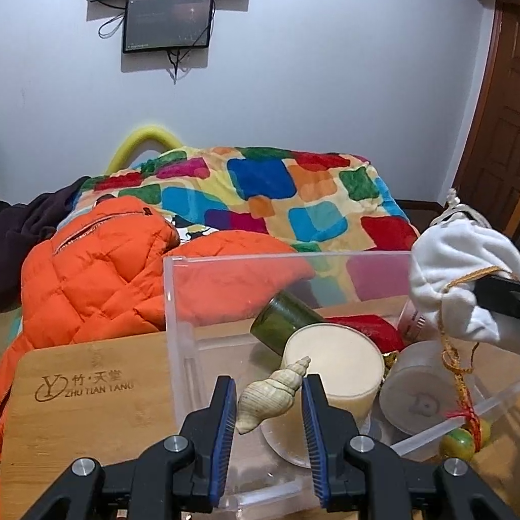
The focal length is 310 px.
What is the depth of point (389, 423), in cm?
20.3
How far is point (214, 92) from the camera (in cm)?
125.5
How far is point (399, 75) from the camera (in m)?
1.389
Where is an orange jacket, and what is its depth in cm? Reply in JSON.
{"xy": [94, 282], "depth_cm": 29.0}
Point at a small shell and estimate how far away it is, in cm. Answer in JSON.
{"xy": [266, 398], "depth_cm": 11.6}
